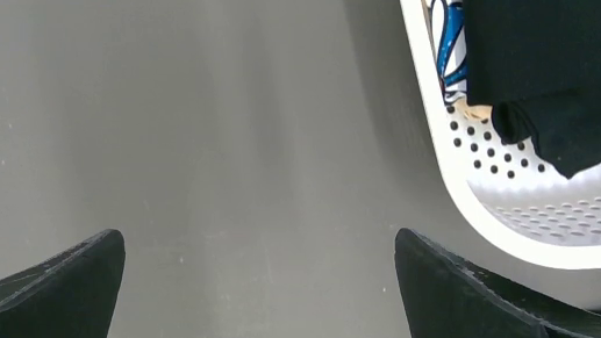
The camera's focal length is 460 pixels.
Looking at this shot, is the black t-shirt located at (555,9) on the left side of the fingertips?
nope
Image-frame direction for moving the basket located at (423,91) into line with the gripper: left or right?
left
To be placed on the basket located at (423,91), does the black t-shirt located at (555,9) have to go down or up in the frame?
down
If the gripper moves 92 millimetres forward, will its fingertips undershoot the black t-shirt located at (555,9)?
yep
